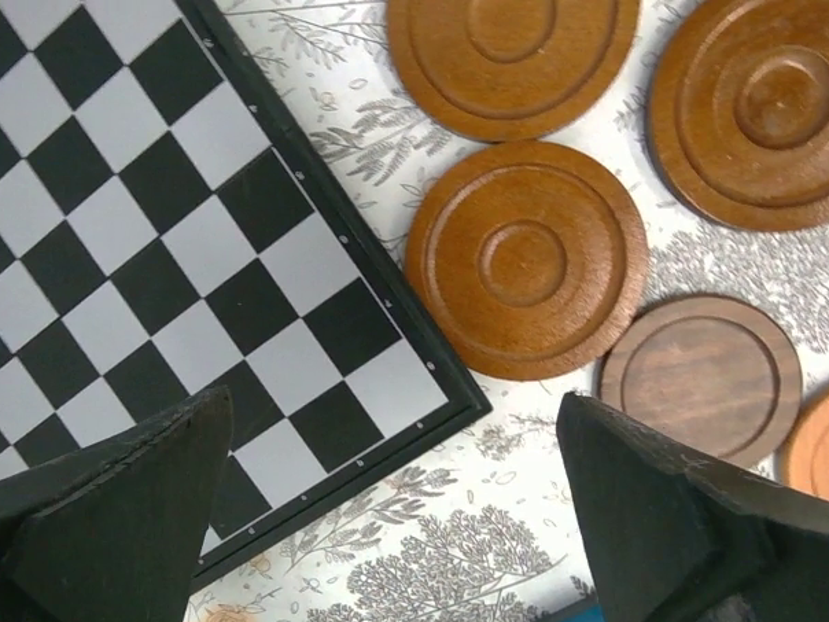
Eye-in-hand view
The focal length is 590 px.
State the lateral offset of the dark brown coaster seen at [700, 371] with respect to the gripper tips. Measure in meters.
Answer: right: 0.142 meters
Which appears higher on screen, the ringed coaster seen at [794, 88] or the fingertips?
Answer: the ringed coaster seen at [794, 88]
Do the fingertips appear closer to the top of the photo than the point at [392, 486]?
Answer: yes
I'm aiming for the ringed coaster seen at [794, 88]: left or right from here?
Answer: right
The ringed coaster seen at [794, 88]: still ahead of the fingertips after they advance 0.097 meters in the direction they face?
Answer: yes
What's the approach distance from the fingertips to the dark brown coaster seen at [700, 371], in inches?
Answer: 3.3 inches
